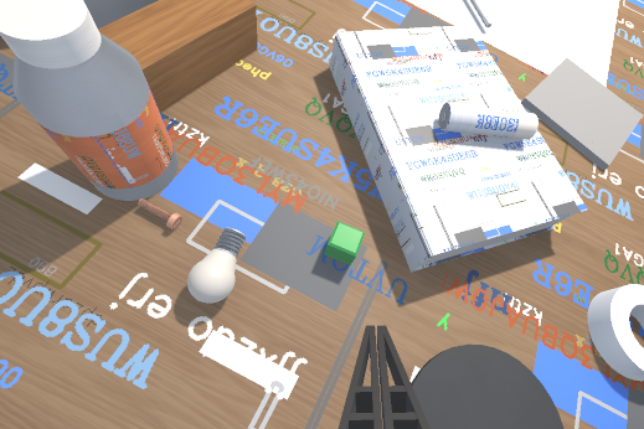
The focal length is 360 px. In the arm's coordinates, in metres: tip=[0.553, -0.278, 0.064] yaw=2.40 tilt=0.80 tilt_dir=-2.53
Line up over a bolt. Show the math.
Bolt: pixel (161, 213)
Going straight down, the gripper lands at: (331, 354)
Offset right in the image ≈ -0.101 m
Offset up in the image ≈ 0.075 m
Image right, in the arm's axes = (cos(yaw), sin(yaw)) = (cos(2.40), sin(2.40)) = (-0.737, 0.675)
Image up, in the arm's axes = (-sin(yaw), cos(yaw)) = (-0.675, -0.737)
Move = offset right × image right + offset up × image up = -0.101 × (-0.737, 0.675) + 0.075 × (-0.675, -0.737) = (0.024, -0.123) m
Target = tip + move = (0.553, -0.278) + (0.024, -0.123) = (0.577, -0.401) m
Distance to move = √(0.024² + (-0.123)²) = 0.125 m
Lined up already (within 0.02 m)? 0.125 ≥ 0.02, so no
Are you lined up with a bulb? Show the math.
Bulb: pixel (216, 269)
Going straight down, the gripper lands at: (331, 354)
Offset right in the image ≈ -0.065 m
Offset up in the image ≈ 0.040 m
Image right, in the arm's axes = (cos(yaw), sin(yaw)) = (cos(2.40), sin(2.40)) = (-0.737, 0.675)
Image up, in the arm's axes = (-sin(yaw), cos(yaw)) = (-0.675, -0.737)
Move = offset right × image right + offset up × image up = -0.065 × (-0.737, 0.675) + 0.040 × (-0.675, -0.737) = (0.021, -0.073) m
Target = tip + move = (0.553, -0.278) + (0.021, -0.073) = (0.574, -0.351) m
Distance to move = √(0.021² + (-0.073)²) = 0.076 m
Lined up (within 0.02 m)? 0.076 ≥ 0.02, so no
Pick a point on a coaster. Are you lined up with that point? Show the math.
Coaster: pixel (494, 427)
Going straight down, the gripper lands at: (331, 354)
Offset right in the image ≈ 0.091 m
Offset up in the image ≈ -0.036 m
Image right, in the arm's axes = (cos(yaw), sin(yaw)) = (cos(2.40), sin(2.40)) = (-0.737, 0.675)
Image up, in the arm's axes = (-sin(yaw), cos(yaw)) = (-0.675, -0.737)
Move = offset right × image right + offset up × image up = 0.091 × (-0.737, 0.675) + (-0.036) × (-0.675, -0.737) = (-0.043, 0.088) m
Target = tip + move = (0.553, -0.278) + (-0.043, 0.088) = (0.510, -0.190) m
Distance to move = √((-0.043)² + 0.088²) = 0.098 m
Lined up (within 0.02 m)? 0.098 ≥ 0.02, so no
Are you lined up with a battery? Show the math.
Battery: pixel (488, 122)
Going straight down, the gripper lands at: (331, 354)
Offset right in the image ≈ 0.093 m
Offset up in the image ≈ 0.140 m
Image right, in the arm's axes = (cos(yaw), sin(yaw)) = (cos(2.40), sin(2.40)) = (-0.737, 0.675)
Image up, in the arm's axes = (-sin(yaw), cos(yaw)) = (-0.675, -0.737)
Move = offset right × image right + offset up × image up = 0.093 × (-0.737, 0.675) + 0.140 × (-0.675, -0.737) = (-0.163, -0.040) m
Target = tip + move = (0.553, -0.278) + (-0.163, -0.040) = (0.390, -0.318) m
Distance to move = √((-0.163)² + (-0.040)²) = 0.168 m
Lined up (within 0.02 m)? 0.168 ≥ 0.02, so no
